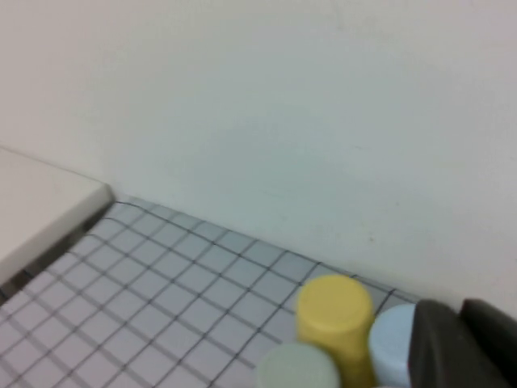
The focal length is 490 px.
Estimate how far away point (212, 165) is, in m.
0.610
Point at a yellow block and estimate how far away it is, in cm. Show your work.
Location: (334, 309)
Edges: (297, 332), (368, 331)
Size in pixels = √((368 - 297)² + (332 - 331)²) = 71 px
Physical size ≈ 5.2 cm
Depth = focal length × physical size / size in pixels = 490 × 5.2 / 71 = 35.9 cm
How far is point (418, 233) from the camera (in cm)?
48.9
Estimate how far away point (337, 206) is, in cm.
53.1
